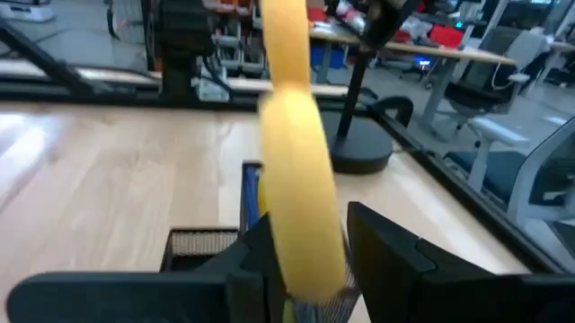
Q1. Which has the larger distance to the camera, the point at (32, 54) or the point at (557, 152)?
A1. Between the point at (32, 54) and the point at (557, 152), the more distant from the lens is the point at (557, 152).

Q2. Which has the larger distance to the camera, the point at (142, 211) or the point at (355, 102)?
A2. Between the point at (142, 211) and the point at (355, 102), the more distant from the lens is the point at (355, 102).

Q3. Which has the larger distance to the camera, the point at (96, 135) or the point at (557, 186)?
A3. Between the point at (96, 135) and the point at (557, 186), the more distant from the lens is the point at (557, 186).

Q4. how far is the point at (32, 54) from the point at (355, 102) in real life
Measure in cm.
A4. distance from the point at (355, 102) to the point at (32, 54) is roughly 45.0 cm

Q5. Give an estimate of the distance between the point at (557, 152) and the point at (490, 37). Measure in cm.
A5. Straight-line distance, the point at (557, 152) to the point at (490, 37): 221.3 cm.

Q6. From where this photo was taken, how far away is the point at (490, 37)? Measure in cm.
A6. Measured from the camera, the point at (490, 37) is 274.3 cm away.

